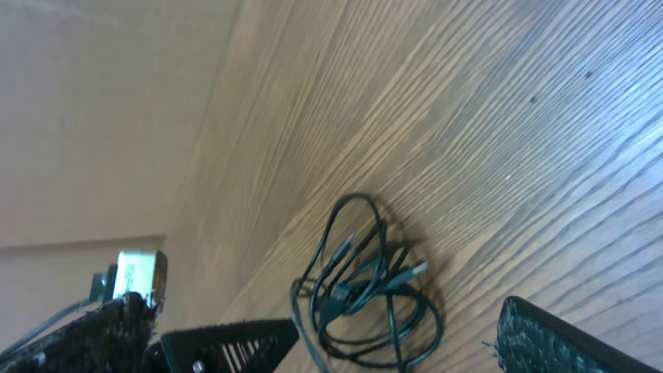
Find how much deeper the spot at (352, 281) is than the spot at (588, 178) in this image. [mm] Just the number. 170
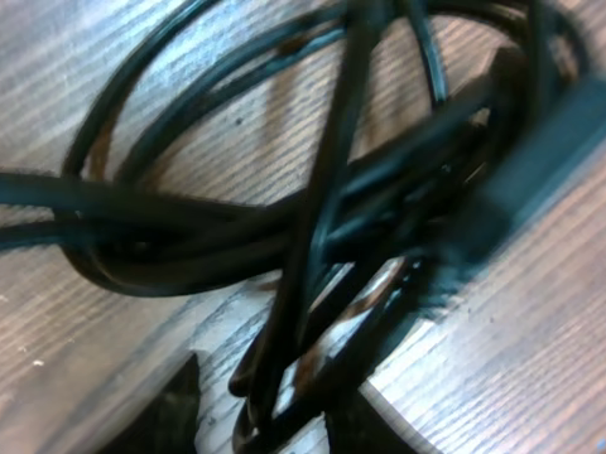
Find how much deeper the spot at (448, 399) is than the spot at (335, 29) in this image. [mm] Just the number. 47
